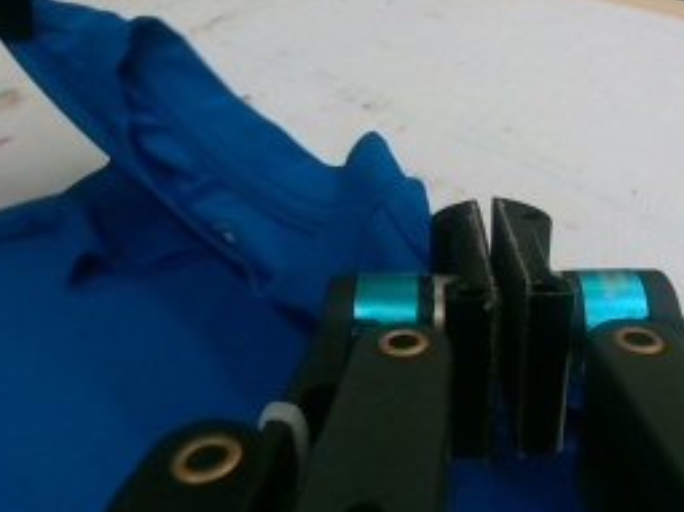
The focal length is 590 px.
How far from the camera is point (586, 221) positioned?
24.3 centimetres

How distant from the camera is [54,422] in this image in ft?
0.70

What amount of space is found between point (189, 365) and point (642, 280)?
17.4 centimetres

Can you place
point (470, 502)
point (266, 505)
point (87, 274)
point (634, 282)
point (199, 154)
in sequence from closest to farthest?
point (266, 505), point (634, 282), point (470, 502), point (199, 154), point (87, 274)

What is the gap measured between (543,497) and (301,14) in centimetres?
38.1

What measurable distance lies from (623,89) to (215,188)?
244mm

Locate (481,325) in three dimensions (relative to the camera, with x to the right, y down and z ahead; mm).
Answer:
(20, 10, 83)

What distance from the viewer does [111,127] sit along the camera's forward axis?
0.20m

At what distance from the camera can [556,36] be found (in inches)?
14.43

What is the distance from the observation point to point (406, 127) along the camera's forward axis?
31.2 cm

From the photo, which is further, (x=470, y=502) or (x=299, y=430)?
(x=470, y=502)

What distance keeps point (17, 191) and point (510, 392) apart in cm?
30.2

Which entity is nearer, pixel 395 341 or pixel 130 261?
pixel 395 341

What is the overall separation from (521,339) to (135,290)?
0.662ft

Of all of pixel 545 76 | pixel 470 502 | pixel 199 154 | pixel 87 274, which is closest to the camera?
pixel 470 502

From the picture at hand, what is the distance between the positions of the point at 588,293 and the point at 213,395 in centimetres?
15.7

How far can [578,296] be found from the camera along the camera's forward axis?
0.276 ft

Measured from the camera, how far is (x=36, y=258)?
0.28m

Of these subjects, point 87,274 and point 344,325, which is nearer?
point 344,325

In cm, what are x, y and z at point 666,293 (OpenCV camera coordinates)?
(4.9, 0.6, 8.2)

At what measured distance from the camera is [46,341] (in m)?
0.24

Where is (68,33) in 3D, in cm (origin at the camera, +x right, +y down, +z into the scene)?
(-9.0, -7.4, 20.8)

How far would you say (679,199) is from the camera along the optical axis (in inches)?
9.58
